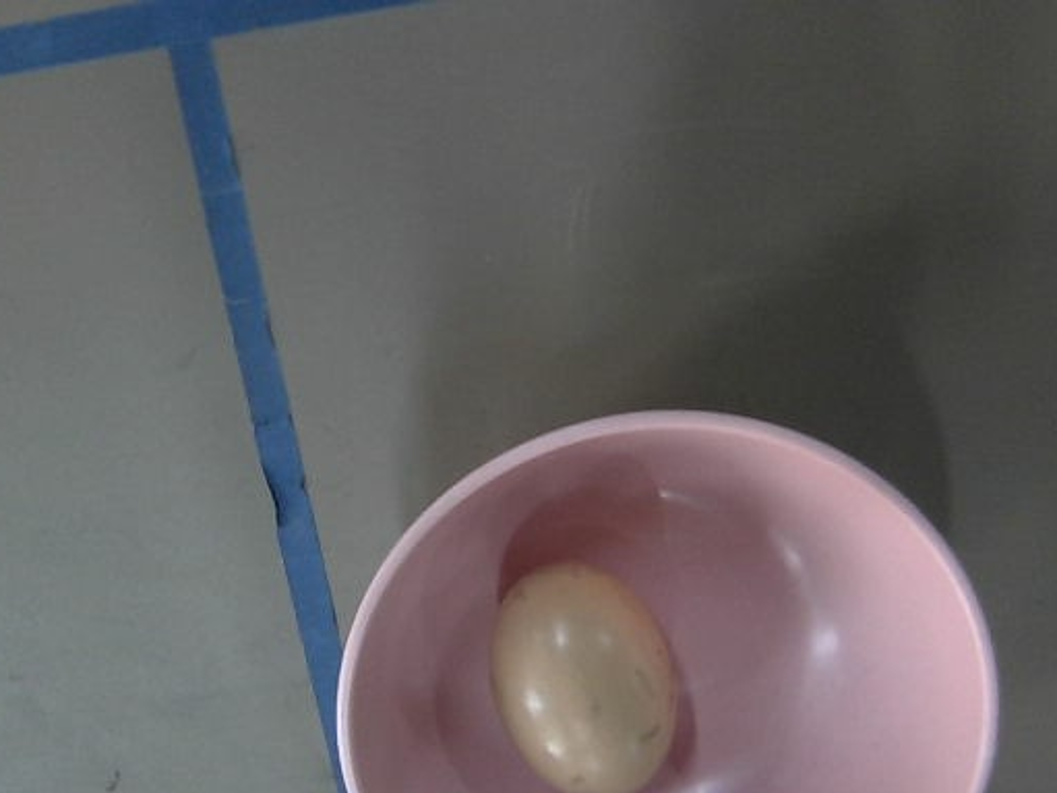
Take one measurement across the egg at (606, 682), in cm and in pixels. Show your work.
Real size ≈ 4.2 cm
Edge pixels: (493, 682), (677, 682)
Size in pixels = 677 - 493 = 184 px
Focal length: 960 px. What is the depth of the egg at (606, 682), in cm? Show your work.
Depth = focal length × real size / size in pixels = 960 × 4.2 / 184 = 21.9 cm
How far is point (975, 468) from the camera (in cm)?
23.4
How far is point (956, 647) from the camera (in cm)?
19.5
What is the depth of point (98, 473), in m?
0.237
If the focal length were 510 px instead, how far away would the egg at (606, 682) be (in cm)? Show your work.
Depth = focal length × real size / size in pixels = 510 × 4.2 / 184 = 11.6 cm
